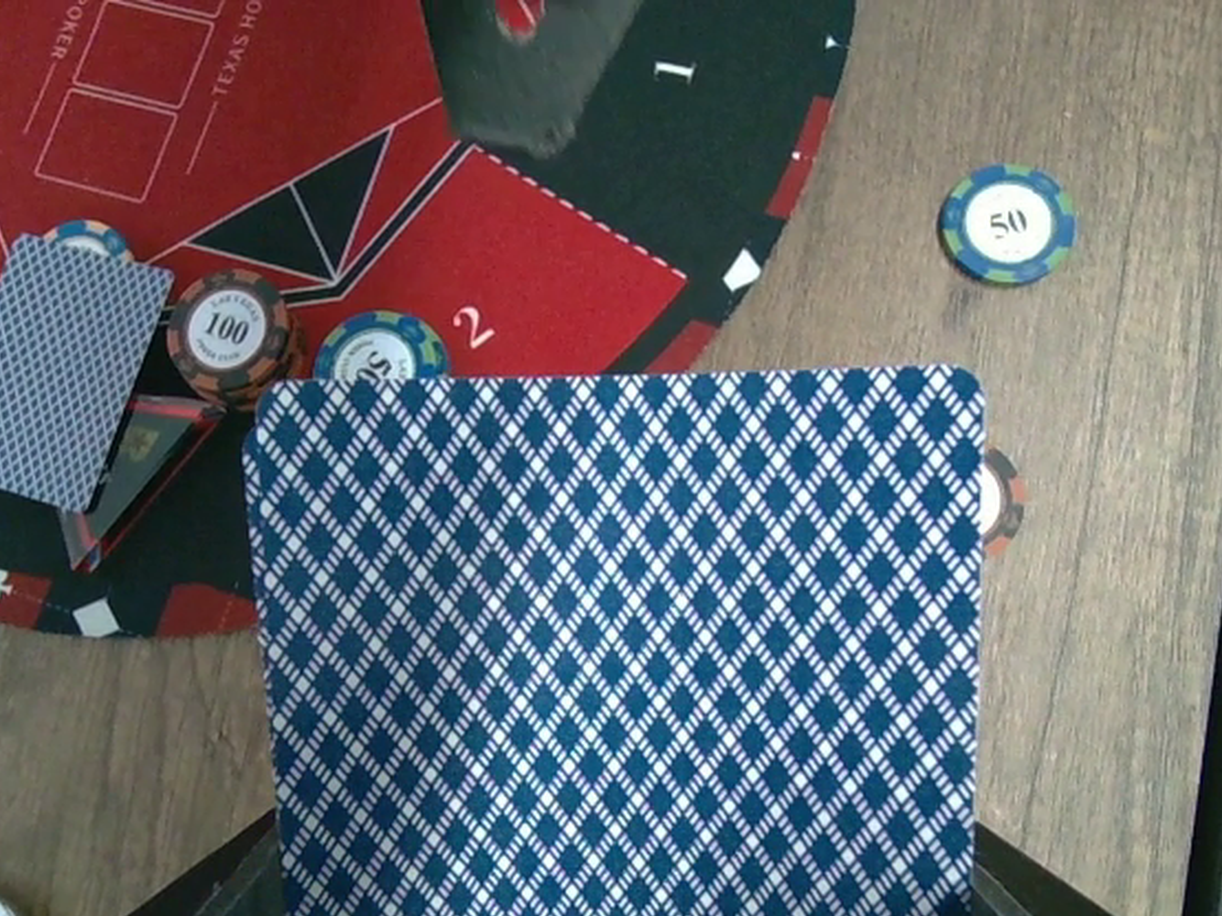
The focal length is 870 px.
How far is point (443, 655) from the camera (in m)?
0.073
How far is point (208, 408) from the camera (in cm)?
28.1
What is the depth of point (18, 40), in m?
0.318
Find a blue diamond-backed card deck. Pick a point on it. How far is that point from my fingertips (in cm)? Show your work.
Where the fingertips would meet: pixel (615, 850), depth ≈ 9.5 cm
Blue diamond-backed card deck: pixel (624, 644), depth ≈ 7.2 cm
Ahead = object depth - fingertip depth = 7.2 - 9.5 = -2.3 cm
Right of the fingertips ≈ 0.1 cm
Down from the fingertips ≈ -2.6 cm
Distance = √(ahead² + right² + down²) = √((-2.3)² + 0.1² + (-2.6)²) = 3.5 cm
